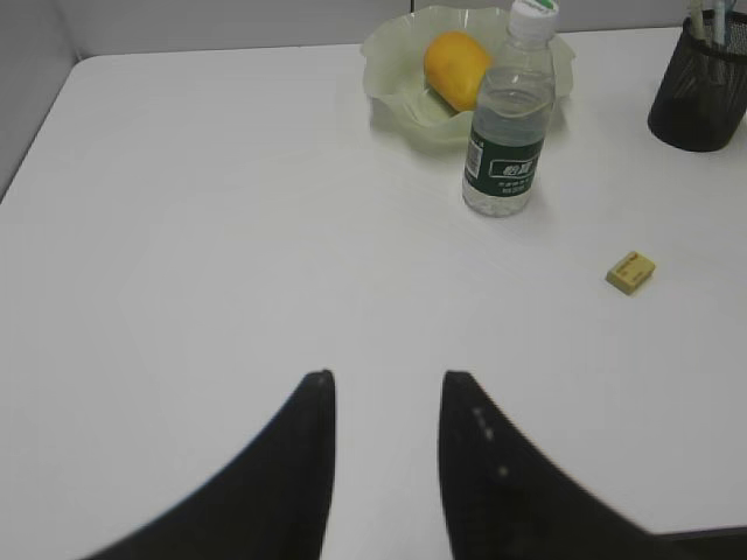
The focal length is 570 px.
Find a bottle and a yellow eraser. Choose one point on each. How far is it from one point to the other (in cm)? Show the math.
Bottle: at (517, 88), depth ~ 41.2 cm
Yellow eraser: at (634, 268), depth ~ 43.9 cm
Gap across the image ~ 16.1 cm
Depth gap = 43.9 - 41.2 = 2.7 cm
Total distance = sqrt(gap across the image**2 + depth gap**2) = sqrt(16.1**2 + 2.7**2) = 16.3 cm
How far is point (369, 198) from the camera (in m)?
0.511
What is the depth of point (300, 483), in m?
0.079
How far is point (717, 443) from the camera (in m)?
0.359
